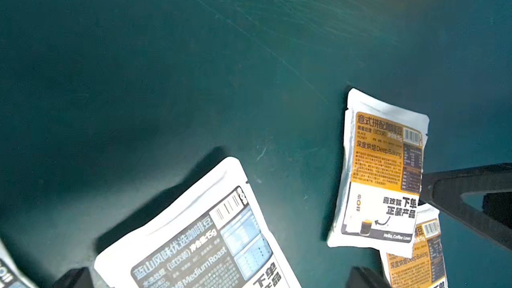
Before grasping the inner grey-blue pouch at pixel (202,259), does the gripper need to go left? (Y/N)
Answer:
Y
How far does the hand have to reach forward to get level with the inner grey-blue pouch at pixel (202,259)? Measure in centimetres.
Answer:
The inner grey-blue pouch at pixel (202,259): 5 cm.
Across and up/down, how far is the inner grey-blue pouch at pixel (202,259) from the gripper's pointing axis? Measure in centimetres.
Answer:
It's 1 cm left and 6 cm down in the gripper's frame.
